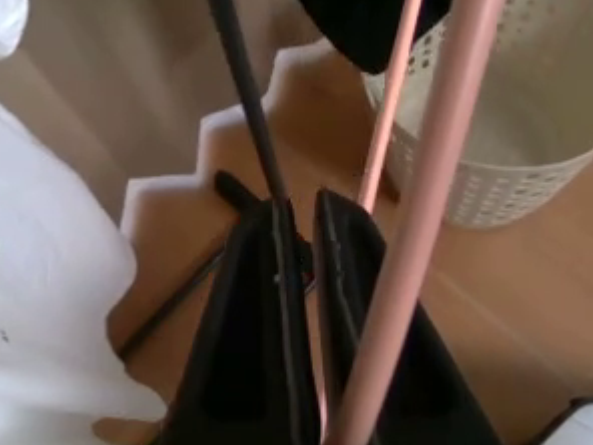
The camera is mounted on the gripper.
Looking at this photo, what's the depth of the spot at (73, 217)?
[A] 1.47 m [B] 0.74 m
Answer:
B
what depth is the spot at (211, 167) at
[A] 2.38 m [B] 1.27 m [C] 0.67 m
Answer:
B
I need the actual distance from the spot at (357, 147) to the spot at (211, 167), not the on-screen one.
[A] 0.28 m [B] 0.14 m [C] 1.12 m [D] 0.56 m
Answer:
A
